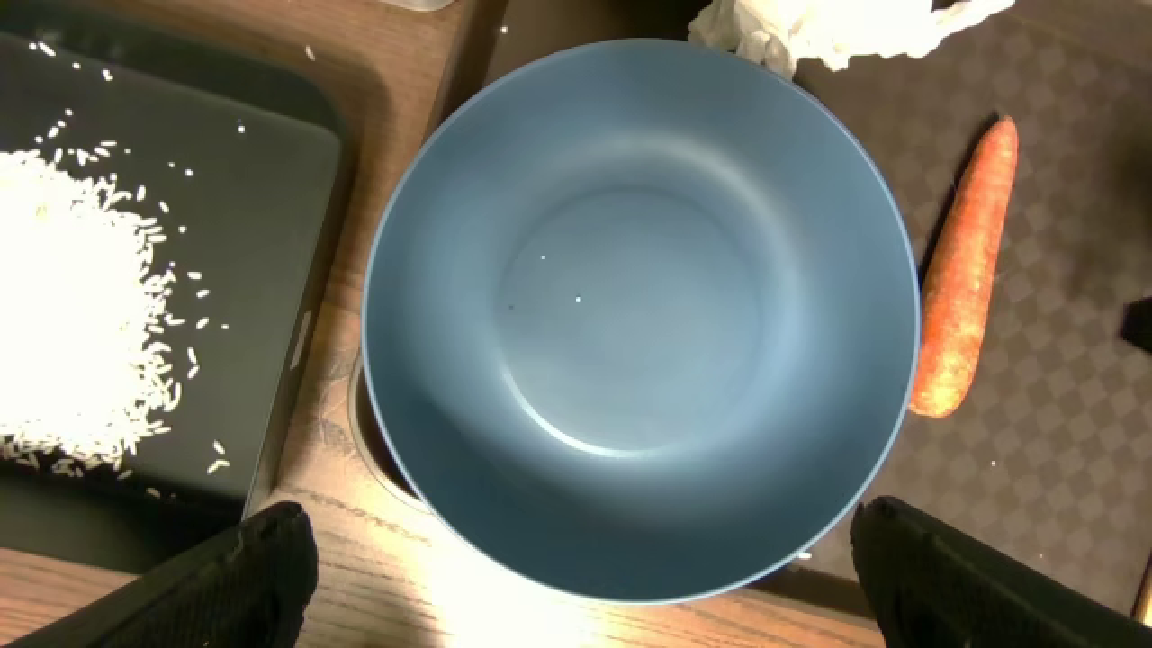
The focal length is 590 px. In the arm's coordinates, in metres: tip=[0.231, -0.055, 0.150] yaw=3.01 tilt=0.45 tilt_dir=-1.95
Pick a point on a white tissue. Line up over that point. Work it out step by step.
White tissue: pixel (778, 33)
Going straight down, the gripper lands at: (535, 395)
Offset right in the image: about 0.096 m
Offset up in the image: about 0.149 m
Image right, in the arm's axes = (cos(yaw), sin(yaw)) = (cos(3.01), sin(3.01)) = (-0.991, 0.131)
Image up, in the arm's axes = (-sin(yaw), cos(yaw)) = (-0.131, -0.991)
Move = offset right * image right + offset up * image up = 0.096 * (-0.991, 0.131) + 0.149 * (-0.131, -0.991) = (-0.115, -0.135) m
Target = tip + move = (0.231, -0.055) + (-0.115, -0.135) = (0.116, -0.190) m
Length of the move = sqrt((-0.115)^2 + (-0.135)^2) = 0.177 m
Lined up already (within 0.02 m)? 0.177 >= 0.02, so no
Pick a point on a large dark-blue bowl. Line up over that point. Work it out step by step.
Large dark-blue bowl: pixel (641, 303)
Going straight down, the gripper lands at: (535, 395)
Offset right in the image: about 0.045 m
Offset up in the image: about 0.039 m
Image right, in the arm's axes = (cos(yaw), sin(yaw)) = (cos(3.01), sin(3.01)) = (-0.991, 0.131)
Image up, in the arm's axes = (-sin(yaw), cos(yaw)) = (-0.131, -0.991)
Move = offset right * image right + offset up * image up = 0.045 * (-0.991, 0.131) + 0.039 * (-0.131, -0.991) = (-0.050, -0.033) m
Target = tip + move = (0.231, -0.055) + (-0.050, -0.033) = (0.181, -0.088) m
Length of the move = sqrt((-0.050)^2 + (-0.033)^2) = 0.060 m
Lined up already (within 0.02 m)? 0.060 >= 0.02, so no
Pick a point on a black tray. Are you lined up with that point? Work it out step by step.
Black tray: pixel (258, 200)
Going straight down, the gripper lands at: (535, 395)
Offset right in the image: about -0.112 m
Offset up in the image: about 0.080 m
Image right, in the arm's axes = (cos(yaw), sin(yaw)) = (cos(3.01), sin(3.01)) = (-0.991, 0.131)
Image up, in the arm's axes = (-sin(yaw), cos(yaw)) = (-0.131, -0.991)
Move = offset right * image right + offset up * image up = -0.112 * (-0.991, 0.131) + 0.080 * (-0.131, -0.991) = (0.101, -0.094) m
Target = tip + move = (0.231, -0.055) + (0.101, -0.094) = (0.332, -0.149) m
Length of the move = sqrt(0.101^2 + (-0.094)^2) = 0.138 m
Lined up (within 0.02 m)? 0.138 >= 0.02, so no
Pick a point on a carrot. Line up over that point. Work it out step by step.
Carrot: pixel (962, 270)
Going straight down, the gripper lands at: (535, 395)
Offset right in the image: about 0.178 m
Offset up in the image: about 0.054 m
Image right, in the arm's axes = (cos(yaw), sin(yaw)) = (cos(3.01), sin(3.01)) = (-0.991, 0.131)
Image up, in the arm's axes = (-sin(yaw), cos(yaw)) = (-0.131, -0.991)
Move = offset right * image right + offset up * image up = 0.178 * (-0.991, 0.131) + 0.054 * (-0.131, -0.991) = (-0.183, -0.030) m
Target = tip + move = (0.231, -0.055) + (-0.183, -0.030) = (0.048, -0.085) m
Length of the move = sqrt((-0.183)^2 + (-0.030)^2) = 0.185 m
Lined up already (within 0.02 m)? 0.185 >= 0.02, so no
